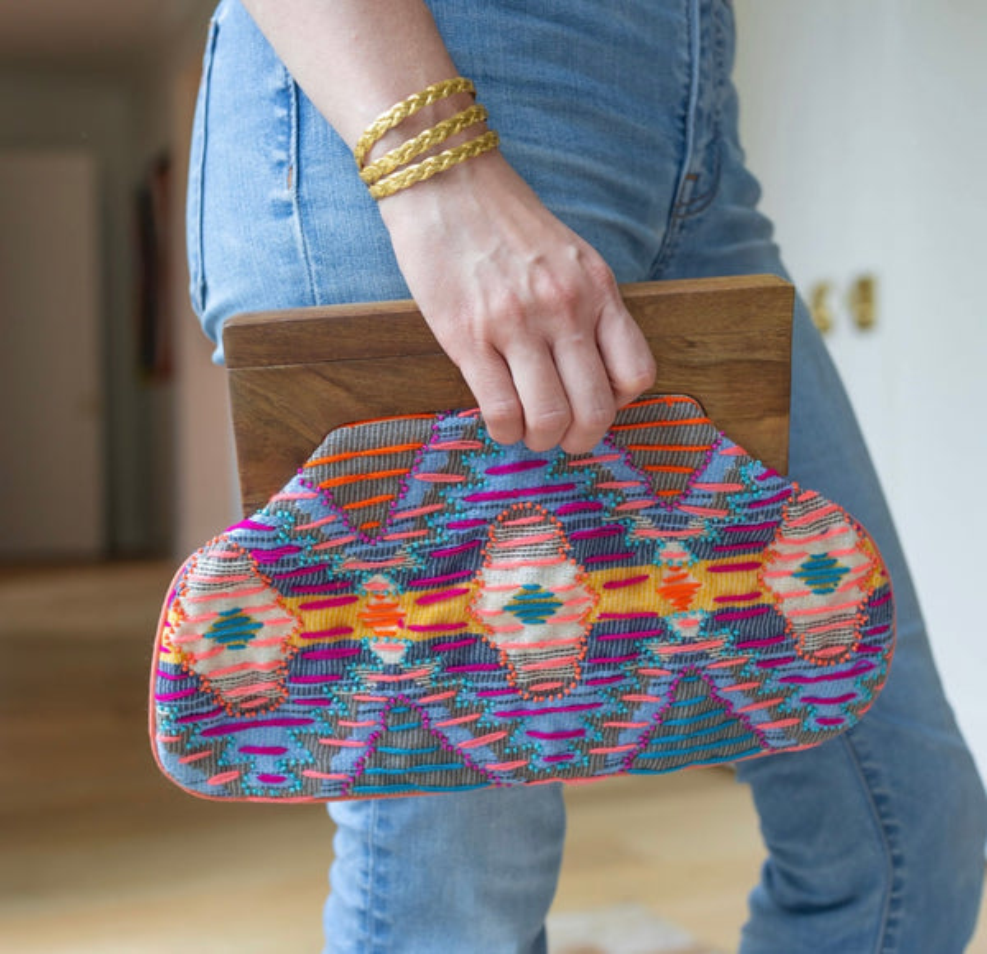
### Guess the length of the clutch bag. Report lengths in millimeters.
311 millimetres

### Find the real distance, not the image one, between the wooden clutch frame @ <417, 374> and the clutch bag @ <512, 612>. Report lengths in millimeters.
110 millimetres

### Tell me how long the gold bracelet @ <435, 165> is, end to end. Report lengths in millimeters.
56 millimetres

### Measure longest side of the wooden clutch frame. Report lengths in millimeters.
227 millimetres

